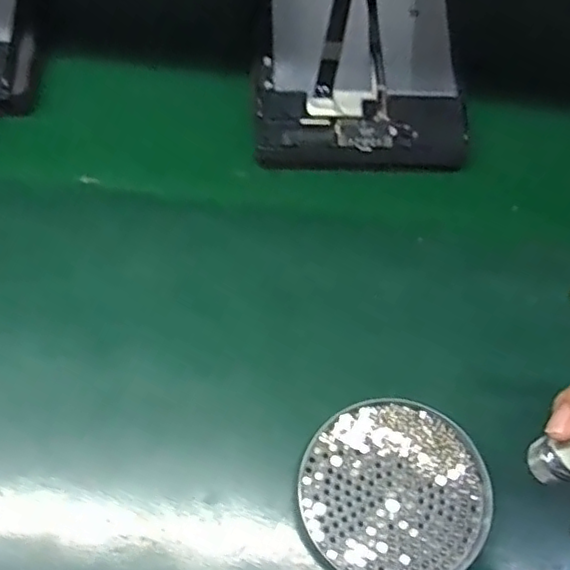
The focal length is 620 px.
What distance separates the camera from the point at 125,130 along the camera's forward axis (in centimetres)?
49.2

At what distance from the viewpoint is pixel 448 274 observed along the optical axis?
455 millimetres

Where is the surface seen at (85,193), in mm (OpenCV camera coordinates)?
(-147, -62, 464)

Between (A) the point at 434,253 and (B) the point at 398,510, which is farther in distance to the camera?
(A) the point at 434,253

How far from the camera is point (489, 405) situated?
412 millimetres

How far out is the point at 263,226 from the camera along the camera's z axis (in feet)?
1.529

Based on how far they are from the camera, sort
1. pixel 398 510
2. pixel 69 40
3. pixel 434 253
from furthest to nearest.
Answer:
pixel 69 40 > pixel 434 253 > pixel 398 510

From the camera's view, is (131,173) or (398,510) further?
(131,173)

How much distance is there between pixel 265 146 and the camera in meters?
0.466

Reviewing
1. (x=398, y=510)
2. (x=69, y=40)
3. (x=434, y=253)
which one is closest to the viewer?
(x=398, y=510)

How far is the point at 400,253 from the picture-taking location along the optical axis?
0.461m

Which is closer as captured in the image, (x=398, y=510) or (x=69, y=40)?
(x=398, y=510)

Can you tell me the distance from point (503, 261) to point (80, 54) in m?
0.353

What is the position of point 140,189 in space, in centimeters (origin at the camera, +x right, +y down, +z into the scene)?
(-10.7, -6.5, 46.9)

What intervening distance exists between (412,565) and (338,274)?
0.676 feet

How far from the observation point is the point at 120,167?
1.560 feet

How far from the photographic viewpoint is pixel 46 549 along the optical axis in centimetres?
34.2

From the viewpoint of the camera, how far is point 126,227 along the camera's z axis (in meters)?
0.457

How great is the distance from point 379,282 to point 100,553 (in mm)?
263

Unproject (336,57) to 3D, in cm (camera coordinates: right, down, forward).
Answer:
(3.4, -15.8, 50.5)

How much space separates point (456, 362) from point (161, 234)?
0.226 m

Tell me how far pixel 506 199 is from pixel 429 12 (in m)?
0.153

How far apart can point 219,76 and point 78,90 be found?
0.109 m
